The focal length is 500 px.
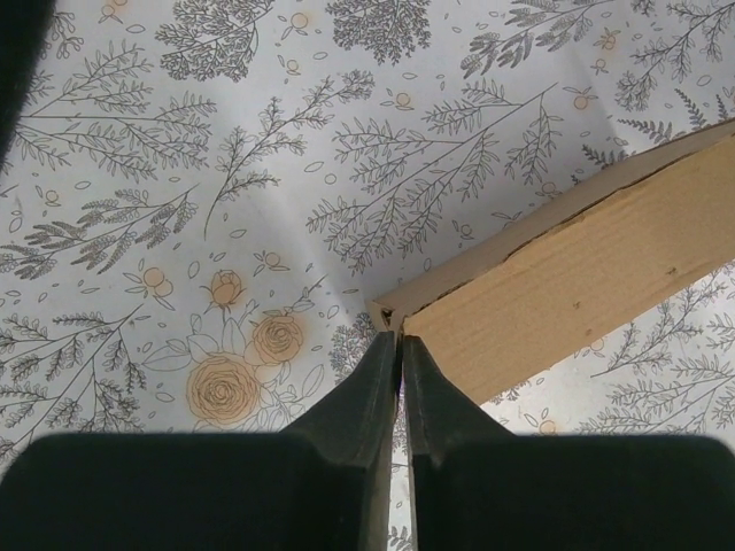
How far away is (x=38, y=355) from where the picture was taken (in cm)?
27.4

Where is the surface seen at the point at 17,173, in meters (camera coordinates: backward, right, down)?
(-0.275, -0.184, -0.054)

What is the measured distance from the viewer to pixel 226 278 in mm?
278

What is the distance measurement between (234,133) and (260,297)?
0.09 metres

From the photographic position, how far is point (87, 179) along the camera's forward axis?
0.907 feet

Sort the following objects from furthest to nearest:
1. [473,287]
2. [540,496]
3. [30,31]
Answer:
[30,31], [473,287], [540,496]

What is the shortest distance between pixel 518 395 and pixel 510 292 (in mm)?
120

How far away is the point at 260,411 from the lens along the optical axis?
27.7 centimetres

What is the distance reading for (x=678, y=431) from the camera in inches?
11.23

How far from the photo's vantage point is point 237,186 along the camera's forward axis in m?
0.28

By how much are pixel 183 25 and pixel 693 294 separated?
33.6 cm

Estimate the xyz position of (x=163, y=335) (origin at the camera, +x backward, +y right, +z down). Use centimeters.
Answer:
(-27.6, -11.0, 3.3)

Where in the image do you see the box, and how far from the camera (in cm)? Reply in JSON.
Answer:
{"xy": [608, 269], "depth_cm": 19.1}

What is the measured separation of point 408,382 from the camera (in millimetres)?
108

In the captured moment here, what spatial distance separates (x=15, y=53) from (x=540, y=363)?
30.2cm

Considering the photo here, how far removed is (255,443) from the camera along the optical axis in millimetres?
34

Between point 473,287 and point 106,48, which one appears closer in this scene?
point 473,287

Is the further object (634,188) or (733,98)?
(733,98)
